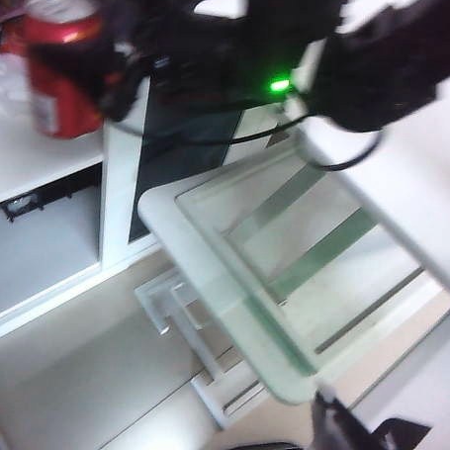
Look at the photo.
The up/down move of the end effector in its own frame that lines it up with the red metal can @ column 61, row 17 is 4.7 centimetres up.
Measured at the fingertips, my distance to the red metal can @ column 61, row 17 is 28.4 centimetres.
